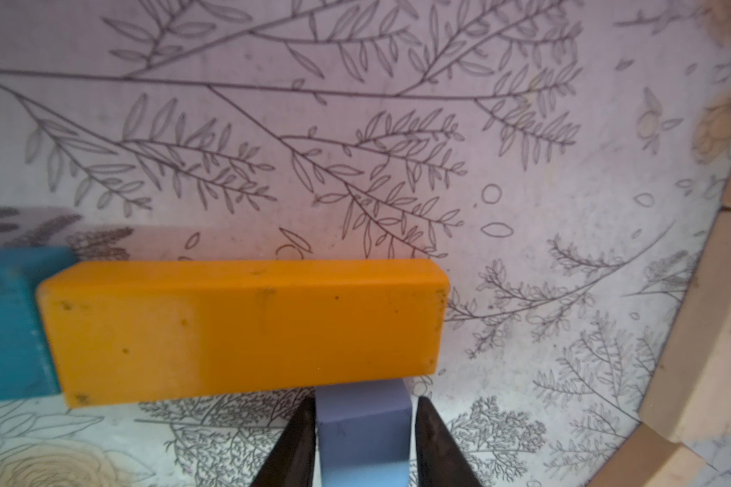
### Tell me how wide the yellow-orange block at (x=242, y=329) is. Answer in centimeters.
3.1

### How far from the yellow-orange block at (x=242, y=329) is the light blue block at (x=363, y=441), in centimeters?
4.6

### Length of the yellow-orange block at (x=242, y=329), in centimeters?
9.0

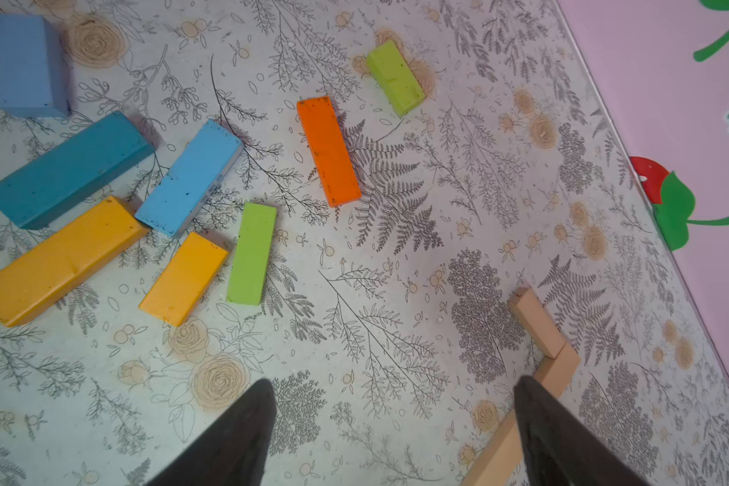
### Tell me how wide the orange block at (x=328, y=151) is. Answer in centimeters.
3.1

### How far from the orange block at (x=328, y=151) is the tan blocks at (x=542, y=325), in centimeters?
27.9

